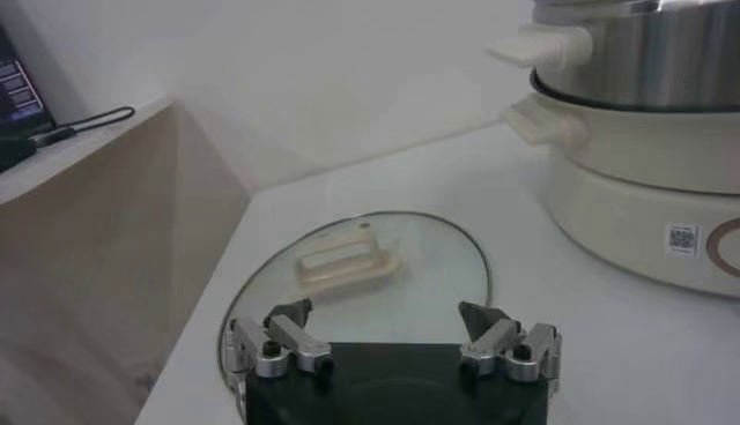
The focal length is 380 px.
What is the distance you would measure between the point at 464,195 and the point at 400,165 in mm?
153

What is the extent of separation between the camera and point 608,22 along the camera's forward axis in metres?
0.226

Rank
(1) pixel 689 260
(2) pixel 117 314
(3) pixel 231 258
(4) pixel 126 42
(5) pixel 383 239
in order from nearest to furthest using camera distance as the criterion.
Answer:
(1) pixel 689 260, (5) pixel 383 239, (3) pixel 231 258, (4) pixel 126 42, (2) pixel 117 314

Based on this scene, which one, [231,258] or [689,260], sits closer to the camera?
[689,260]

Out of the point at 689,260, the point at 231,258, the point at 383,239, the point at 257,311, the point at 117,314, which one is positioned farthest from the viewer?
the point at 117,314

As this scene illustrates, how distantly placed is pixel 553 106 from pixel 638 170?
0.253 ft

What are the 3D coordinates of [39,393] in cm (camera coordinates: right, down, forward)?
(-82.2, 44.4, 93.4)

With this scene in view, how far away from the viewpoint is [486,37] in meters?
0.573

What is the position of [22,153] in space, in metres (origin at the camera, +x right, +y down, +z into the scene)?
(-0.399, -0.070, 0.430)

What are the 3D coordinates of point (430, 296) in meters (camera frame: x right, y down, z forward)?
(0.055, 0.077, 0.356)

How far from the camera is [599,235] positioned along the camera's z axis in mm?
316

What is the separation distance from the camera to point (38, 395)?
36.67 inches

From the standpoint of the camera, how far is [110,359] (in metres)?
0.936

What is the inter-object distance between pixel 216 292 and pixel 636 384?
423mm

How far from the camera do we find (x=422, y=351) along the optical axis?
160mm

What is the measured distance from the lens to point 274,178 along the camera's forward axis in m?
0.688

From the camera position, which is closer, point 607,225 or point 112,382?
point 607,225

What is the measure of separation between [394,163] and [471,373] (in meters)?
0.498

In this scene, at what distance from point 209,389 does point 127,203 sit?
20.41 inches

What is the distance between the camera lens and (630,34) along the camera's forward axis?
220 mm

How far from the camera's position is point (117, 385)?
98.8cm

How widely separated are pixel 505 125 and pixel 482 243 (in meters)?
0.302

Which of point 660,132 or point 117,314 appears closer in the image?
point 660,132
